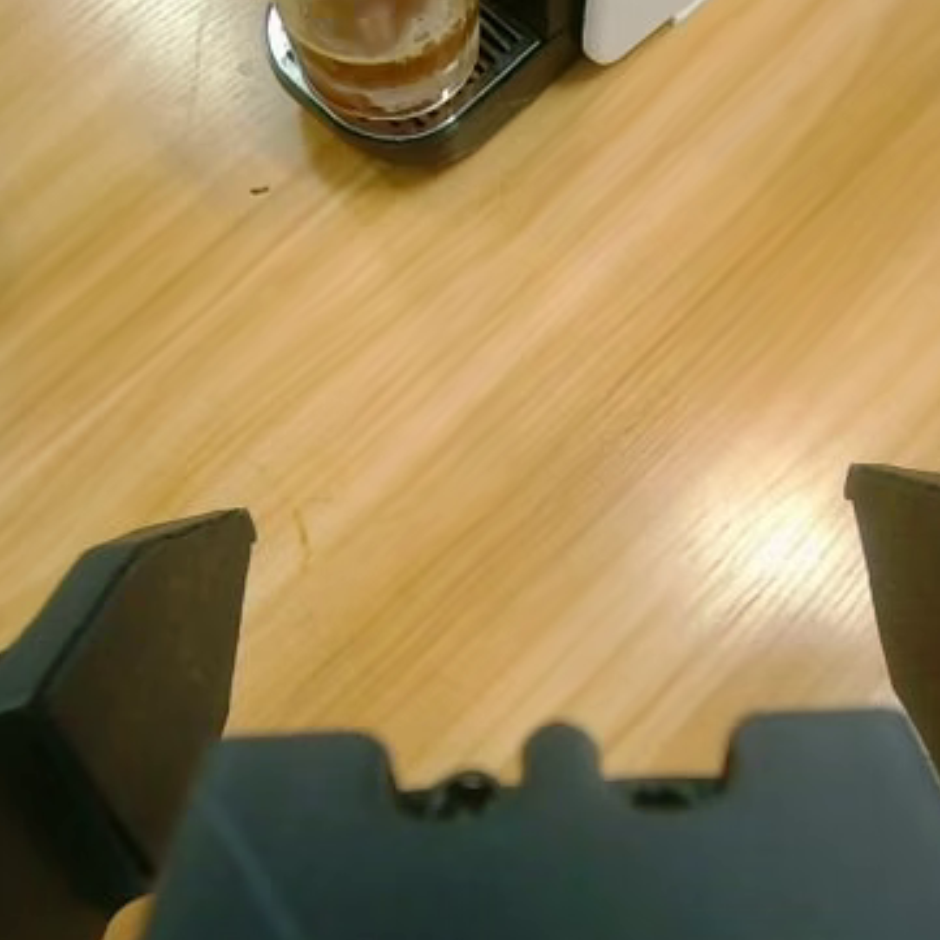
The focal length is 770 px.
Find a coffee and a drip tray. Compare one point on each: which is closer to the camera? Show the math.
Coffee: at (391, 16), depth ~ 22.9 cm
Drip tray: at (506, 48), depth ~ 27.3 cm
Comparison: 22.9 < 27.3
Closer: coffee
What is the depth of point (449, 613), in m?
0.263
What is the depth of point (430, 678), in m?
0.259
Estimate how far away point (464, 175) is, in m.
0.293
